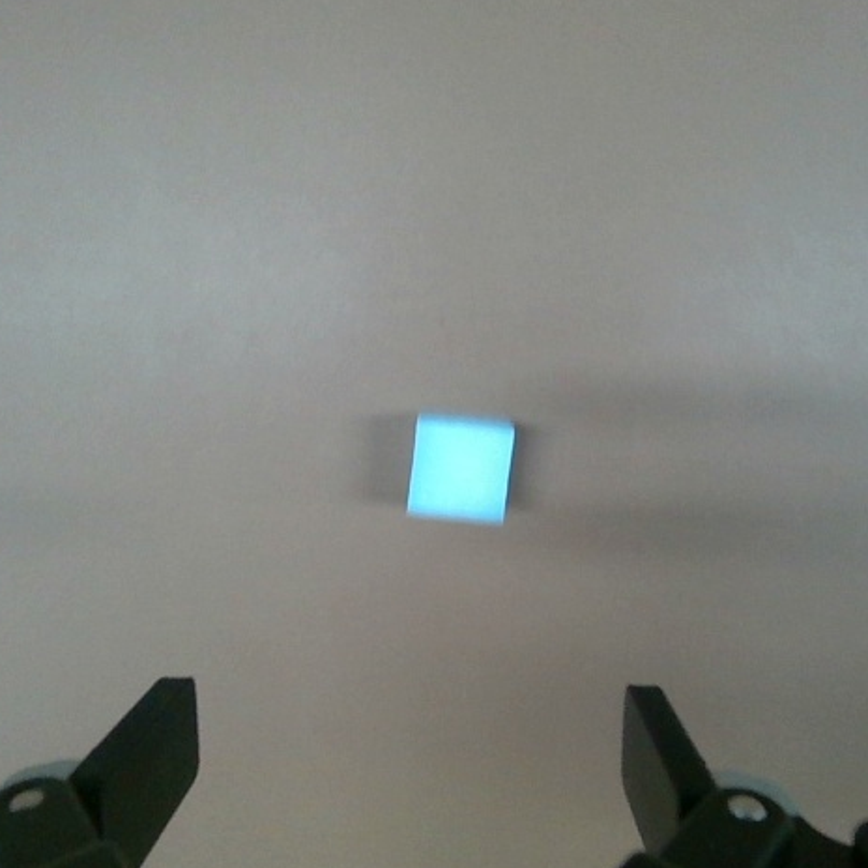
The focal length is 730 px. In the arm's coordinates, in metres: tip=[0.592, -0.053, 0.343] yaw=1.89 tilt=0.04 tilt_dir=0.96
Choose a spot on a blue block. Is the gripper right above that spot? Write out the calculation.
Blue block: pixel (462, 468)
Going straight down, the gripper lands at: (430, 496)
Offset right in the picture ≈ 0.021 m
Offset up in the picture ≈ 0.017 m
Picture right, in the arm's axes = (cos(yaw), sin(yaw)) = (cos(1.89), sin(1.89)) = (-0.314, 0.949)
Picture up, in the arm's axes = (-sin(yaw), cos(yaw)) = (-0.949, -0.314)
Move = offset right * picture right + offset up * picture up = 0.021 * (-0.314, 0.949) + 0.017 * (-0.949, -0.314) = (-0.023, 0.015) m
Goal = tip + move = (0.592, -0.053) + (-0.023, 0.015) = (0.569, -0.038) m
Length of the move = sqrt((-0.023)^2 + 0.015^2) = 0.027 m
Lined up (within 0.02 m)? 0.027 >= 0.02, so no
